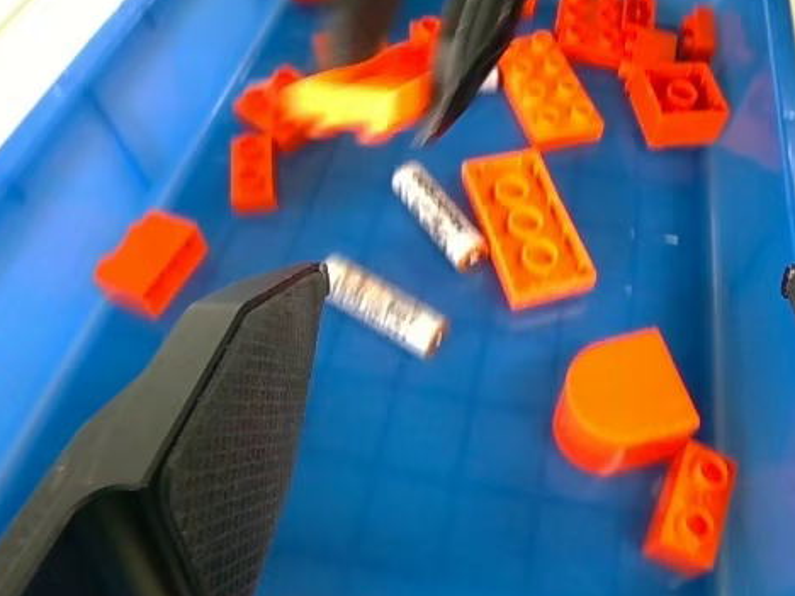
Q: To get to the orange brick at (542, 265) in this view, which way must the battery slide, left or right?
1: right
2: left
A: 1
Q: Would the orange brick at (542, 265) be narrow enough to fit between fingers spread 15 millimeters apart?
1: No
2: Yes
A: 1
